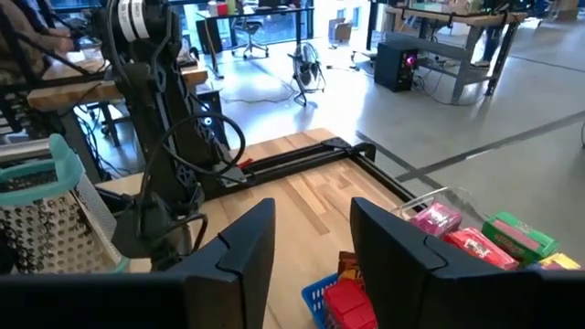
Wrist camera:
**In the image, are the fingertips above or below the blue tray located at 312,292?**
above

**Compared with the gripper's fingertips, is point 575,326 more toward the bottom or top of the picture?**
bottom

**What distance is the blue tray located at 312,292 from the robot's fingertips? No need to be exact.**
339 millimeters

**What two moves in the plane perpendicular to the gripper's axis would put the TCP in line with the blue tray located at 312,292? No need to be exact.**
17 millimeters to the right and 254 millimeters down

